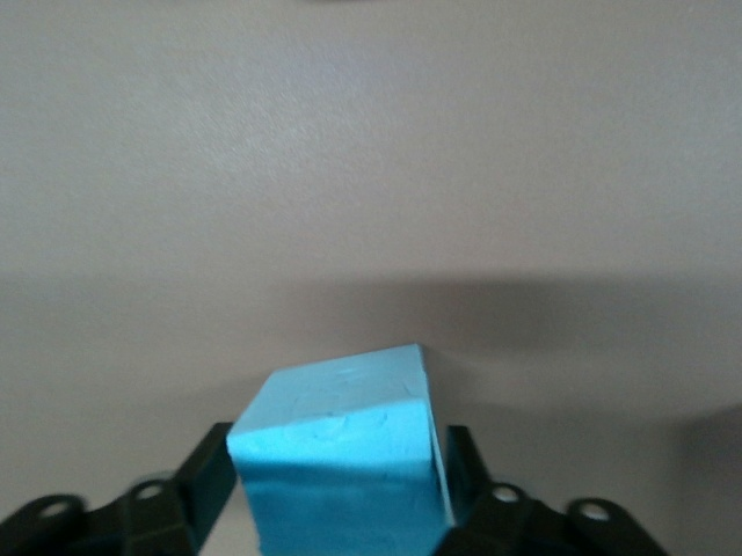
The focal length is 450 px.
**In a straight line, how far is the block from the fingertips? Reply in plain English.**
Close to 3cm.

